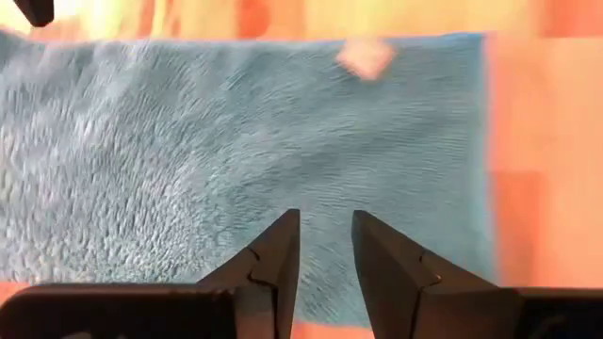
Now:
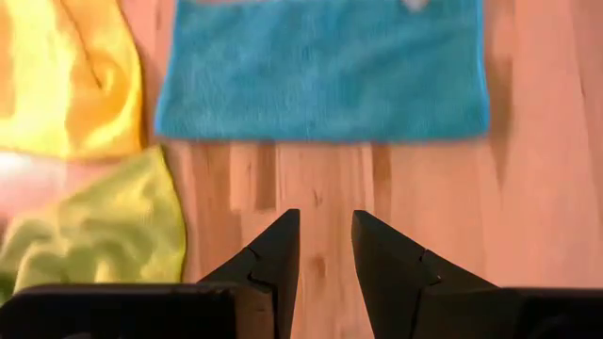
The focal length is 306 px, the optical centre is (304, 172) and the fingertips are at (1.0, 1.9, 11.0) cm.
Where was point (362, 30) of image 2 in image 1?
[276, 104]
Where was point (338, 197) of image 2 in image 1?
out of view
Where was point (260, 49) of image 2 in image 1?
[102, 124]
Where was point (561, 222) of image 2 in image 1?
out of view
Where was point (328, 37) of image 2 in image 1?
[217, 111]
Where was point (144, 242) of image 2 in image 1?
out of view
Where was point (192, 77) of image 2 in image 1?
out of view
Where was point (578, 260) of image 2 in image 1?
out of view
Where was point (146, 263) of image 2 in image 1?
out of view
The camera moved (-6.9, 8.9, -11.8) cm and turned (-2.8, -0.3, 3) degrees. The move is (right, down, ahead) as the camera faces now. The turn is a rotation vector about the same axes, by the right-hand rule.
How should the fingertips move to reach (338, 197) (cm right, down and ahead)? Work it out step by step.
Same point in image 1: out of view, so can't triangulate
Depth ≈ 28.0 cm
Right of the camera = (x - centre x) * depth / focal length = (338 - 304) * 28.0 / 306 = 3.1 cm
Down from the camera = (y - centre y) * depth / focal length = (197 - 172) * 28.0 / 306 = 2.3 cm
From the fingertips = (right, down, depth) - fingertips = (3.1, 2.3, 28.0) - (1.0, 1.9, 11.0) = (2.1, 0.4, 17.0) cm
Would the fingertips close on that exact spot? no
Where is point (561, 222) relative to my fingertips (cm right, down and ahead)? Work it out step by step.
Same point in image 1: out of view, so can't triangulate
Depth ≈ 25.1 cm
Right of the camera ≈ 21.4 cm
Down from the camera ≈ 4.2 cm
From the fingertips = (right, down, depth) - fingertips = (21.4, 4.2, 25.1) - (1.0, 1.9, 11.0) = (20.4, 2.3, 14.1) cm
Would the fingertips close on that exact spot? no
